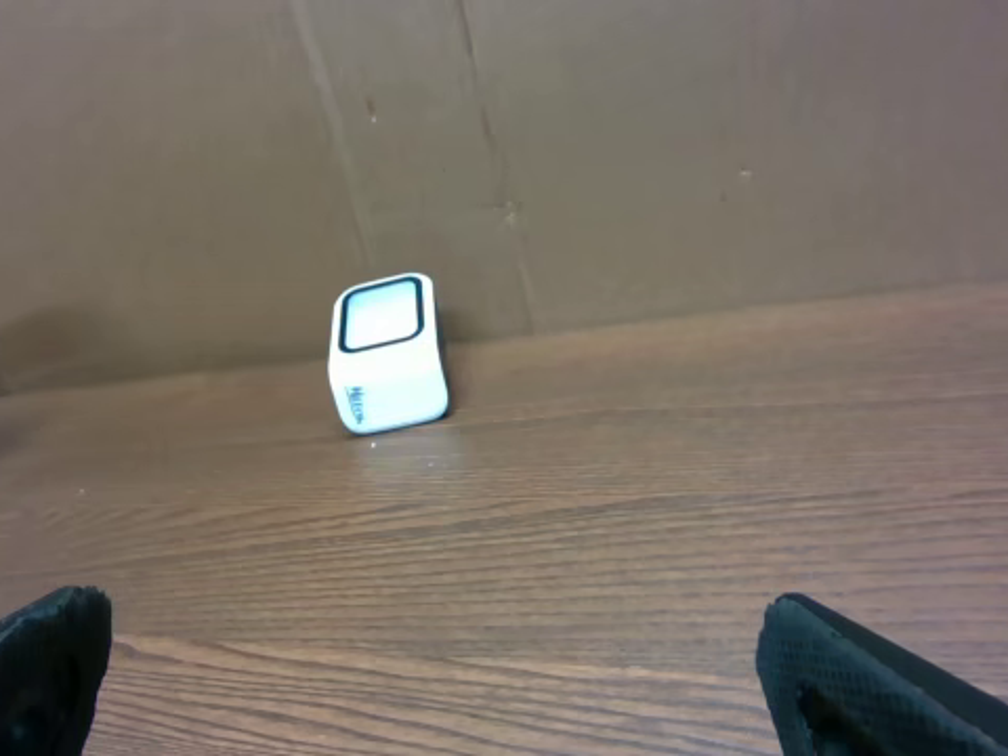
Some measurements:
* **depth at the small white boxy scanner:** 53.0 centimetres
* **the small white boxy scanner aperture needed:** 8.7 centimetres
